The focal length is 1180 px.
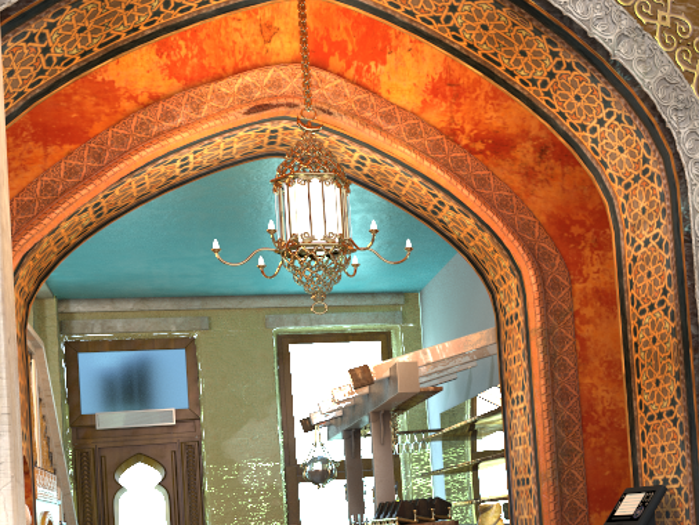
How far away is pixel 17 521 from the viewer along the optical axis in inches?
145

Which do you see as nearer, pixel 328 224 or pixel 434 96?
pixel 328 224

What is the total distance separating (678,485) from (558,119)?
2.41 meters

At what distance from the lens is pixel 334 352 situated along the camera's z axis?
56.5 ft

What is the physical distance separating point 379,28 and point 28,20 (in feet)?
11.7

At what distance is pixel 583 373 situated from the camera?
940 centimetres

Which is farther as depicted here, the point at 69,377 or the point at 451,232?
the point at 69,377

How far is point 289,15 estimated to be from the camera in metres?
9.31

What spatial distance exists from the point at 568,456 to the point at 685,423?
3020 millimetres

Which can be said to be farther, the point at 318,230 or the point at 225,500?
the point at 225,500

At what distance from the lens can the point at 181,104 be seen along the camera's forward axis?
30.8 ft

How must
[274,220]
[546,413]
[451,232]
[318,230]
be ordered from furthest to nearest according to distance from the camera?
[274,220] > [451,232] > [546,413] > [318,230]

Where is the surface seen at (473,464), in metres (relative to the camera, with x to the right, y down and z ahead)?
(1.26, 2.15, 12.82)

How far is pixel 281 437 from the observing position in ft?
55.3

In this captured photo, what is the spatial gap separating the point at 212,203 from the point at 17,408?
853 centimetres

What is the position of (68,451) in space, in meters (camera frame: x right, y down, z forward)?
(-3.40, 2.44, 16.57)

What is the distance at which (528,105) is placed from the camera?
7535 millimetres

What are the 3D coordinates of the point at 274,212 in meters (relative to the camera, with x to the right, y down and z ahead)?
(-0.72, -0.48, 12.70)

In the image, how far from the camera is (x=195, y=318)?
16.9m

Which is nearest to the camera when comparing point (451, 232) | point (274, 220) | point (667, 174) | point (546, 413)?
point (667, 174)

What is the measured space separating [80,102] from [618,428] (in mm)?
4507

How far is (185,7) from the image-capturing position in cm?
713

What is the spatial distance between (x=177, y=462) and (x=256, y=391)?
1336mm
